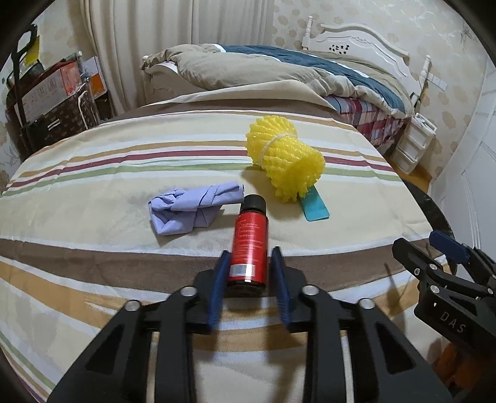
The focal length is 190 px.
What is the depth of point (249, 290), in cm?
10.1
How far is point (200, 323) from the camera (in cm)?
6.3
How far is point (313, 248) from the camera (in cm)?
13.6
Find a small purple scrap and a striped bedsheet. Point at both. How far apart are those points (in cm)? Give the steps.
Small purple scrap: at (179, 210), depth ~ 13.3 cm
Striped bedsheet: at (99, 199), depth ~ 14.9 cm
Offset in the image plane ~ 10.2 cm
Depth offset = 14.9 - 13.3 = 1.6 cm
Straight-line distance = sqrt(offset in the image plane**2 + depth offset**2) = sqrt(10.2**2 + 1.6**2) = 10.3 cm
